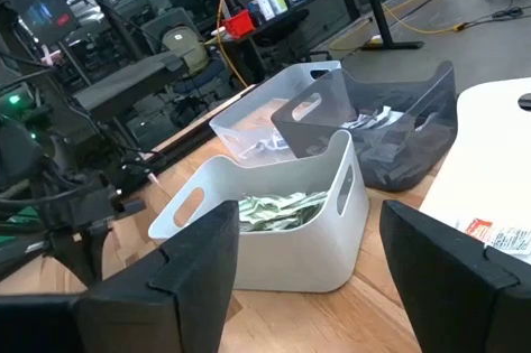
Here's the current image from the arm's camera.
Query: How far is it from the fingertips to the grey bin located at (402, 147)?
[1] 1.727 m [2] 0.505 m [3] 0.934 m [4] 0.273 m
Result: 4
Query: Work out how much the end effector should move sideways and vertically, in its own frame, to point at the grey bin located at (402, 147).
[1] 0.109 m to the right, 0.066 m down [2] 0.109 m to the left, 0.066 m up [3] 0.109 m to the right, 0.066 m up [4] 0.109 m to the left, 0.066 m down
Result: 1
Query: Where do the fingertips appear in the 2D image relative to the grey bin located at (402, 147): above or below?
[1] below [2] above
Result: 1
